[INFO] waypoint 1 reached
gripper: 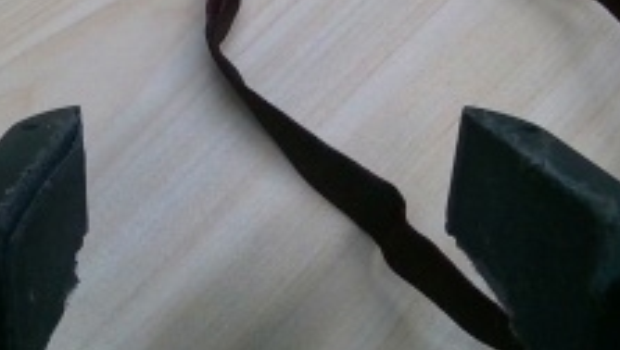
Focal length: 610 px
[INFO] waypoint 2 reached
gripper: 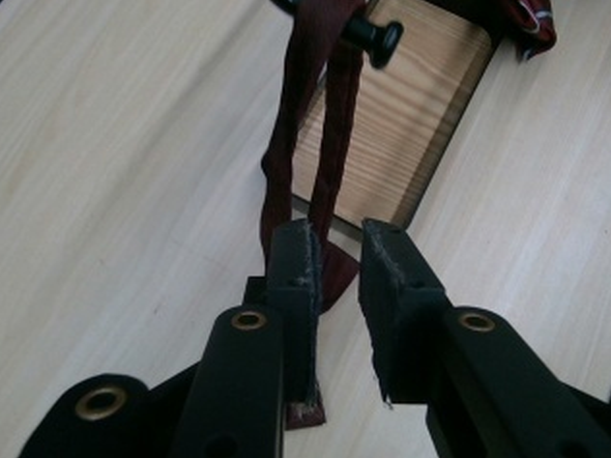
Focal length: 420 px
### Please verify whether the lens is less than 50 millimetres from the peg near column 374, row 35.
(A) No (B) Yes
A

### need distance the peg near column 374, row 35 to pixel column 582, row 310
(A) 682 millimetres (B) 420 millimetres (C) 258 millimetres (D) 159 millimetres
C

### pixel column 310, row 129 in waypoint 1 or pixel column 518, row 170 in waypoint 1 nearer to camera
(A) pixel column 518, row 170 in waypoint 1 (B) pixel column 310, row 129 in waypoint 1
A

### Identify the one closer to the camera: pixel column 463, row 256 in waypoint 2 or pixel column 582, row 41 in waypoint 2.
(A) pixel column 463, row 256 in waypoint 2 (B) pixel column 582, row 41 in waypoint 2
A

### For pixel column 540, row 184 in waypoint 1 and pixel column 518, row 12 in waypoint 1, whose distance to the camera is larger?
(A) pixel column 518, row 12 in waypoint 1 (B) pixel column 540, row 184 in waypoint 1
A

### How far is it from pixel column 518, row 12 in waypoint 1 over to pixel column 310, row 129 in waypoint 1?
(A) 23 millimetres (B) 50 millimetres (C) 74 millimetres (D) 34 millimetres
C

